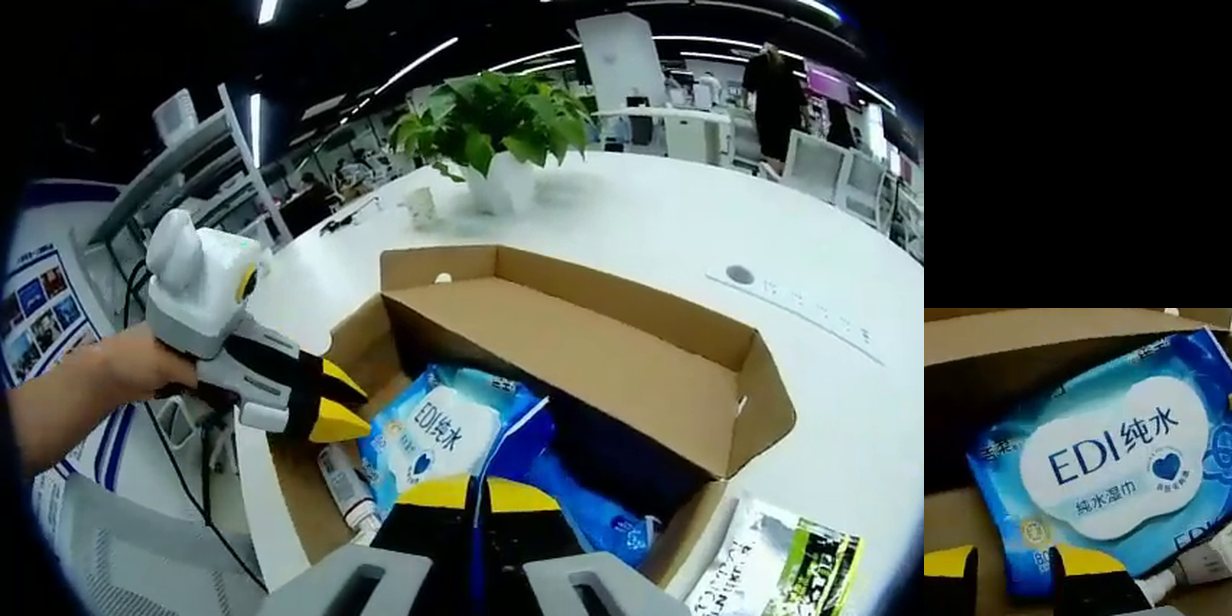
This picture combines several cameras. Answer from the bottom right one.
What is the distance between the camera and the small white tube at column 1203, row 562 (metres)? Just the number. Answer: 0.142
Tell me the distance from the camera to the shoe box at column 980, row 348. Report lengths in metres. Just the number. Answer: 0.123
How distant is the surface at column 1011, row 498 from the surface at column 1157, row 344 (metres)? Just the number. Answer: 0.121
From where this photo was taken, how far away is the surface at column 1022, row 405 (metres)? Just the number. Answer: 0.151
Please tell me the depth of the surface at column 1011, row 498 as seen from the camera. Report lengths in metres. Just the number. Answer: 0.145
